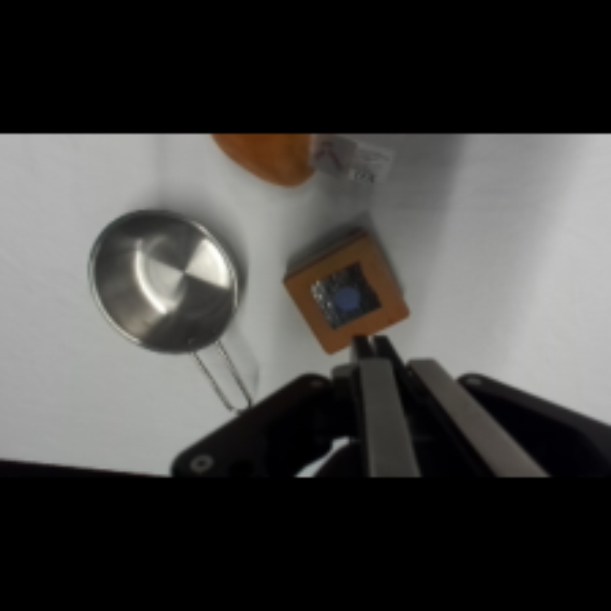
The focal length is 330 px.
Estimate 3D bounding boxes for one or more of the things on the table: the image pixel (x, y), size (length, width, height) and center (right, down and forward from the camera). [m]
- stainless steel saucepan: [159, 279], [0.186, 0.125, 0.047], [-0.108, -0.007, 0.330] m

